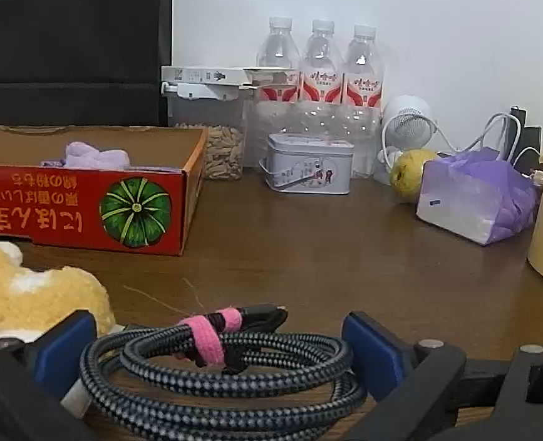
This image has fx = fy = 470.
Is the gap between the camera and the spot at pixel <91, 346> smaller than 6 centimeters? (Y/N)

N

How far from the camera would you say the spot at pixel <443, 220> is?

48.7 centimeters

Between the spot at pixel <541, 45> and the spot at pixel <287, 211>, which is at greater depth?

The spot at pixel <541, 45>

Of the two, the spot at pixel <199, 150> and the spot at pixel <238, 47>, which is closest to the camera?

The spot at pixel <199, 150>

